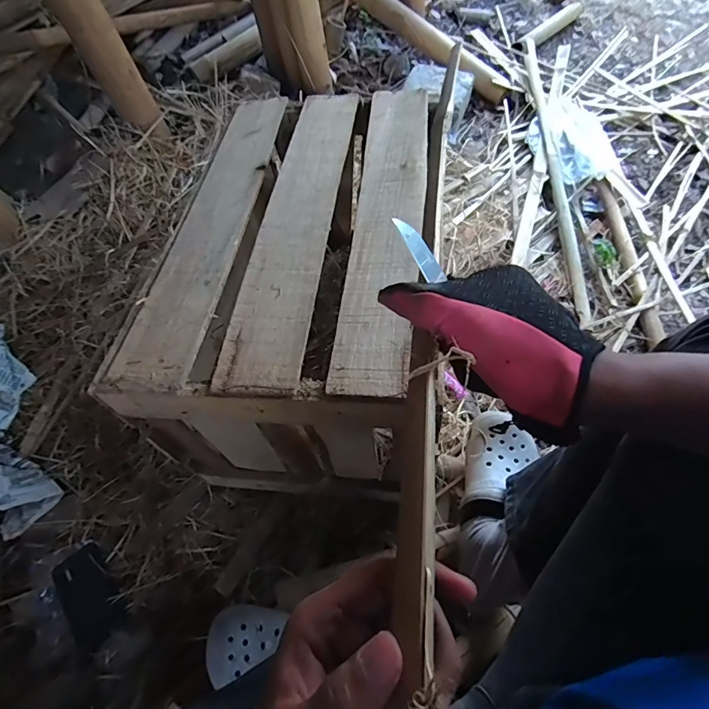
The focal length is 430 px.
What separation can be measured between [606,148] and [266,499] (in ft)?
4.323

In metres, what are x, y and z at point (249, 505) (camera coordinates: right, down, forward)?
(-0.190, 0.275, 0.783)

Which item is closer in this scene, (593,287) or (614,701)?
(614,701)

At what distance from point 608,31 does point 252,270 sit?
75.91 inches

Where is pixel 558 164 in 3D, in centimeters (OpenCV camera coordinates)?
(56.4, -52.4, 118.8)

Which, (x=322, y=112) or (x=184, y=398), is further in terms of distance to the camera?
(x=322, y=112)

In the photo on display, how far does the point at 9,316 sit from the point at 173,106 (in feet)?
2.403

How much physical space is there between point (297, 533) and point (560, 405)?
1.855ft

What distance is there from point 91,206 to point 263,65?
0.933 metres

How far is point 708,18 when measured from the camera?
67.04 inches

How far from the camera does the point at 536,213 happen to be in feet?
3.582

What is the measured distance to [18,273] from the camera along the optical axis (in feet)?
3.325

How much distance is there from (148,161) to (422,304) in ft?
3.869

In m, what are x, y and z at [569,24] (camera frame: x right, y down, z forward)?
(0.832, -1.279, 1.667)

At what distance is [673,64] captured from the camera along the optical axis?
5.005ft

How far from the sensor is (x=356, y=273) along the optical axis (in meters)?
0.515

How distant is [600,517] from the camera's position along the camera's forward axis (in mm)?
409

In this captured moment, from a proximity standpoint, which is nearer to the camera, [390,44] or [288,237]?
[288,237]

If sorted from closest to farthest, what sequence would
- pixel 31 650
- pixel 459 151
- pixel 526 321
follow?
1. pixel 526 321
2. pixel 31 650
3. pixel 459 151

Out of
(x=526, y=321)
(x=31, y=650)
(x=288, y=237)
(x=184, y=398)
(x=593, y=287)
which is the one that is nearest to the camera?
(x=526, y=321)

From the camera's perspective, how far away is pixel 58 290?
3.315ft

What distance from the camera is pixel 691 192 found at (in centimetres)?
117.4

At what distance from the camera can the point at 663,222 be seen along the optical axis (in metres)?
1.105
